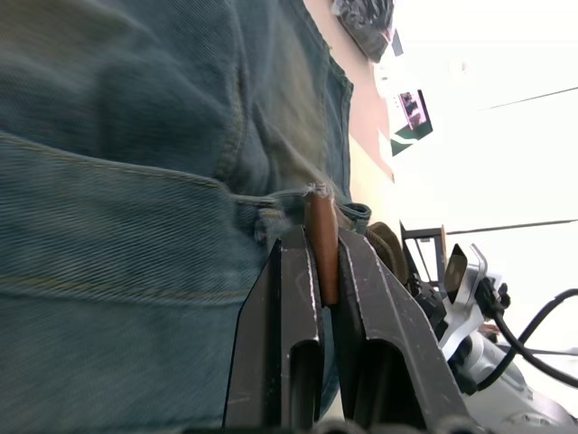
1. How much farther away does the point at (238, 168) sit than the point at (85, 416)? No need to be exact.
approx. 3 inches
2. How much farther away does the point at (248, 263) sit than the point at (112, 328)? No need to be exact.
approx. 2 inches
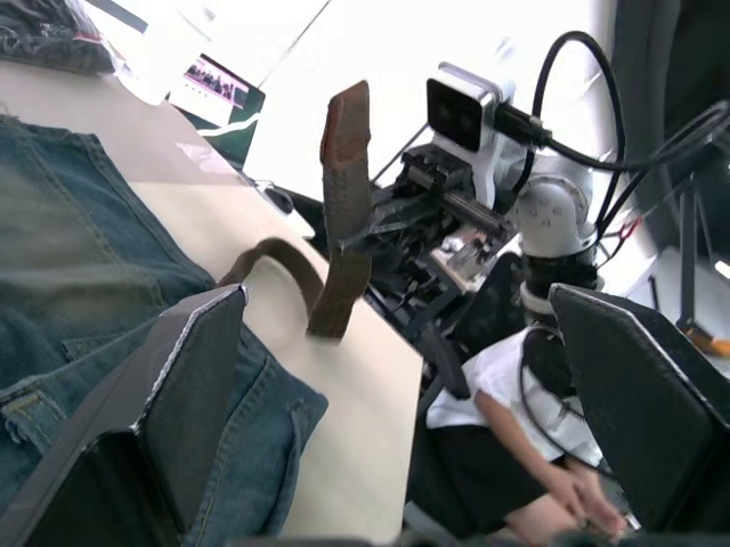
3. How much farther away does the point at (213, 229) sit than the point at (326, 400)? No need to be exact.
approx. 5 inches
4. How much farther away does the point at (294, 280) sit than the point at (457, 195)? No need to be exact.
approx. 10 inches
